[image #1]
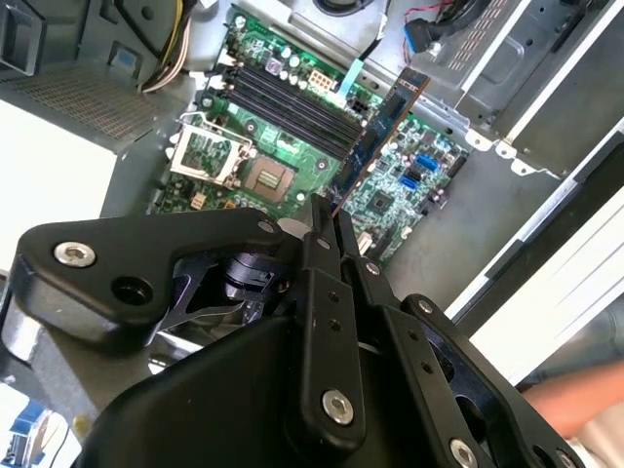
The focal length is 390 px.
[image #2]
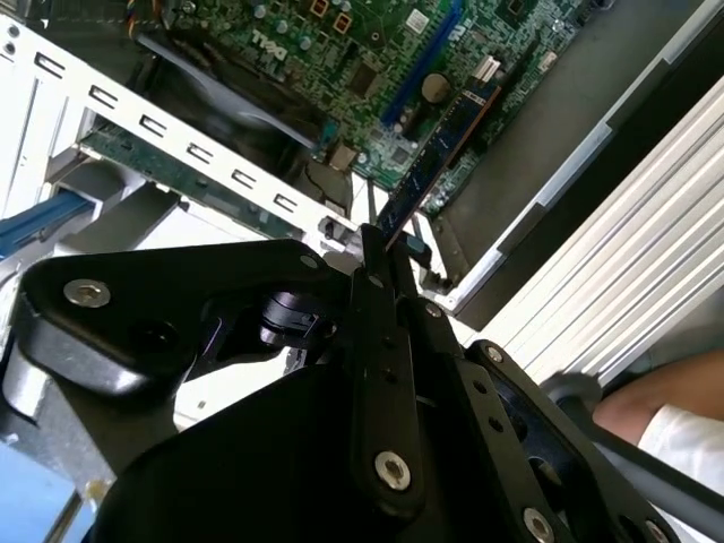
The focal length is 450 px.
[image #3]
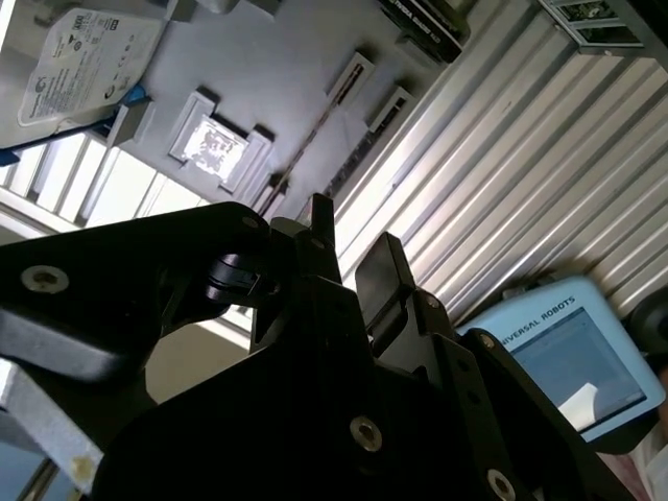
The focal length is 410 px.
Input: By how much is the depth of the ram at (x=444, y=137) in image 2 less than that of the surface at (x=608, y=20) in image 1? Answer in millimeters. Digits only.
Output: 62
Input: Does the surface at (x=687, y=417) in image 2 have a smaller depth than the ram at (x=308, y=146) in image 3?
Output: no
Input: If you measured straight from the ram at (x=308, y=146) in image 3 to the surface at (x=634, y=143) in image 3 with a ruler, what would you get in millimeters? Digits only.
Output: 258
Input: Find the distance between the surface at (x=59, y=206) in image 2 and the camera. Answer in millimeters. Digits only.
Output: 326
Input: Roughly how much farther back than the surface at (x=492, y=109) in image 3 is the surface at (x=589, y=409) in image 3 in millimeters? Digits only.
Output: 111
